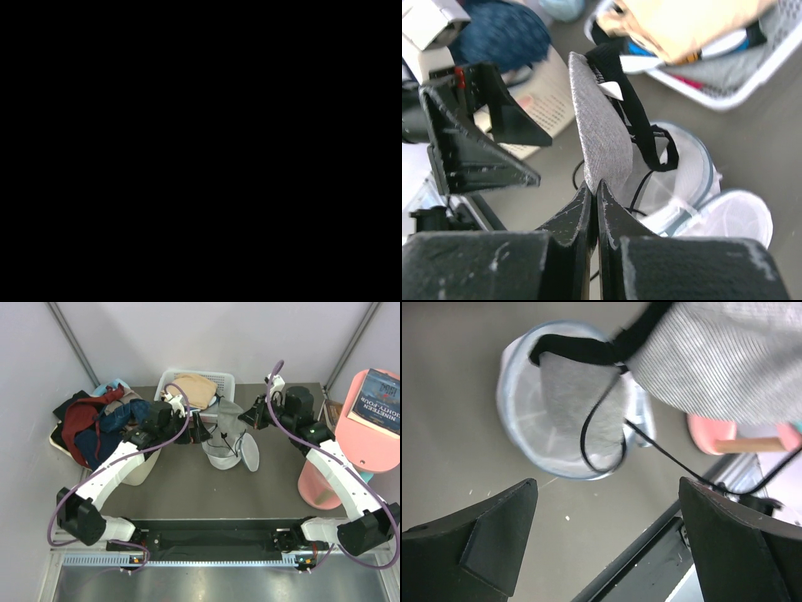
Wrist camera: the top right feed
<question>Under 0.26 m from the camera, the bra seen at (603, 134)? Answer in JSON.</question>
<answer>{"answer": true}</answer>
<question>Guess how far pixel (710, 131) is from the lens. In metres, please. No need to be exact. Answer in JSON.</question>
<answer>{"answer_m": 0.43}</answer>
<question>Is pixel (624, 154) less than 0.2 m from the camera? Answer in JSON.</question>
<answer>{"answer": true}</answer>
